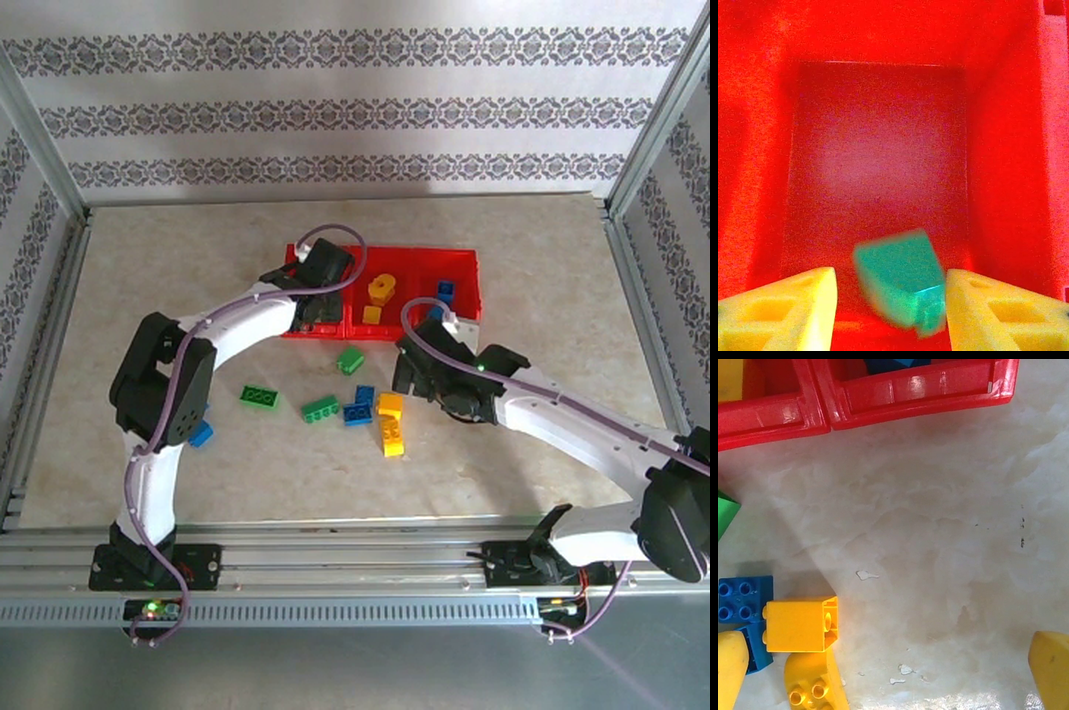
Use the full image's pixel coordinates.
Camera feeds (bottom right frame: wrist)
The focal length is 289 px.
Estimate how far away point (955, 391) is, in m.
0.182
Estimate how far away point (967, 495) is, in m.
0.208
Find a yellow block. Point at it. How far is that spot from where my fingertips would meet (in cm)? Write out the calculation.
Where the fingertips would meet: pixel (889, 646), depth ≈ 9.3 cm
Yellow block: pixel (803, 624), depth ≈ 18.1 cm
Forward = object depth - fingertip depth = 18.1 - 9.3 = 8.8 cm
Right of the fingertips ≈ -5.3 cm
Down from the fingertips ≈ 1.9 cm
Straight-line distance = √(forward² + right² + down²) = √(8.8² + (-5.3)² + 1.9²) = 10.4 cm
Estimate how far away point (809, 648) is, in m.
0.179
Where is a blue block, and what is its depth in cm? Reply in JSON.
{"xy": [744, 598], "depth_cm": 20.1}
